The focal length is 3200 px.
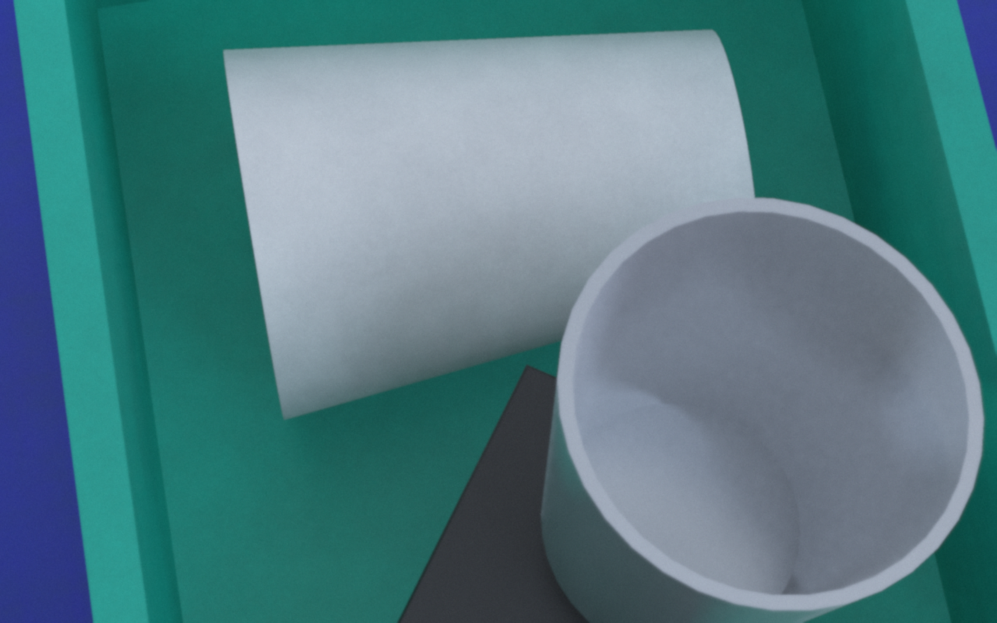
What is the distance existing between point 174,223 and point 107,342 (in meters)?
0.143

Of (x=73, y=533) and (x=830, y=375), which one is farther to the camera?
(x=73, y=533)

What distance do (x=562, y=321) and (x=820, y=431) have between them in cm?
7.5

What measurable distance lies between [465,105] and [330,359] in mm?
65

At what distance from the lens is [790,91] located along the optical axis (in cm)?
81.2

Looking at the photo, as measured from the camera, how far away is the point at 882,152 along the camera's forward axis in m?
0.745

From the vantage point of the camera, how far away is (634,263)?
63.8 centimetres

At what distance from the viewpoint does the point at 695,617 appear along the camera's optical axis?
0.635m

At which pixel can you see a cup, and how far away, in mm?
(754,420), 705 mm

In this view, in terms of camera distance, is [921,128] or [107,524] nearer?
[107,524]

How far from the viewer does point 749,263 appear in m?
0.658

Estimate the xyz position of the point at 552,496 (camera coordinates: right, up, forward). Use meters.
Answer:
(0.011, -0.038, 0.659)

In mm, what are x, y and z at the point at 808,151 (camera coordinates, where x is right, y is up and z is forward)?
(78, 40, 805)

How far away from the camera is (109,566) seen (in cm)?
64.0

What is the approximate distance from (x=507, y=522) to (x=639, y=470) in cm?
3.2

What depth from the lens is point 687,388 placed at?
70.2 cm

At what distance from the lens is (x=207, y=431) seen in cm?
77.7
